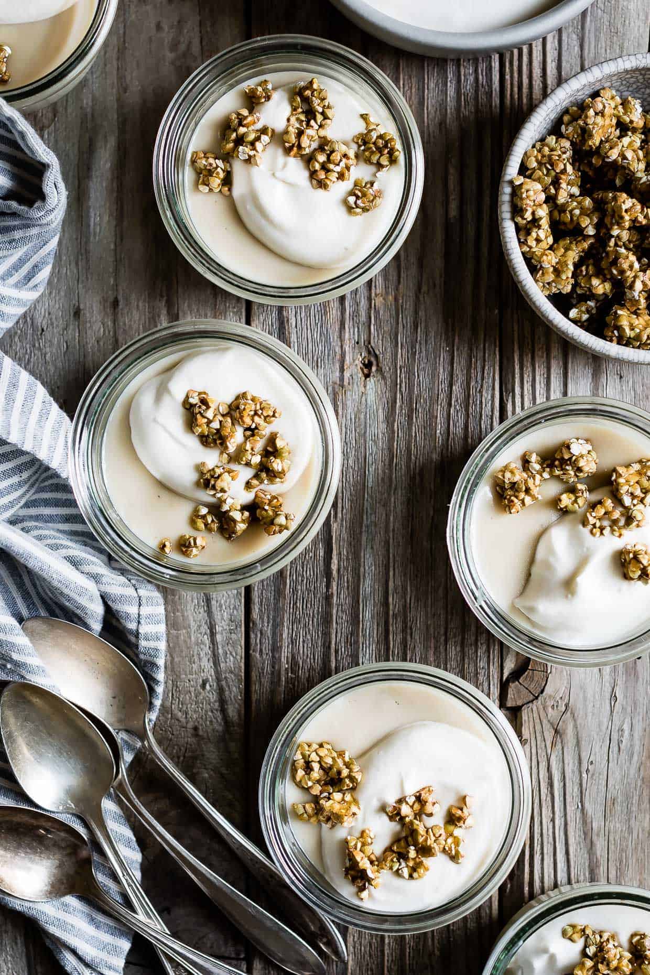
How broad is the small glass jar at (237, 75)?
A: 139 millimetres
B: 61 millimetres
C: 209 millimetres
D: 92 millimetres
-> D: 92 millimetres
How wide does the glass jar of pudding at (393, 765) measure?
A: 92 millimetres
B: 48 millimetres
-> A: 92 millimetres
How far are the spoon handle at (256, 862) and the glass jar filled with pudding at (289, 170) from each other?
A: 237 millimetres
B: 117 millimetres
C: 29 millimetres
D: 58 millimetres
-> A: 237 millimetres
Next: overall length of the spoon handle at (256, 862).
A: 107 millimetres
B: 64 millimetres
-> A: 107 millimetres
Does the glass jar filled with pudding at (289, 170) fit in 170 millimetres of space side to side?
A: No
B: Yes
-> B: Yes
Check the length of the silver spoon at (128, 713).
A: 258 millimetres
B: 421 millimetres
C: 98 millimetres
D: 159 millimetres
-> D: 159 millimetres
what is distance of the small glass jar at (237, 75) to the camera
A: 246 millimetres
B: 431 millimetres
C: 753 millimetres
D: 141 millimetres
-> B: 431 millimetres
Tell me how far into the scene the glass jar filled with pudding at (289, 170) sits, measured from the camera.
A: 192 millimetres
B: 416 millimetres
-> B: 416 millimetres
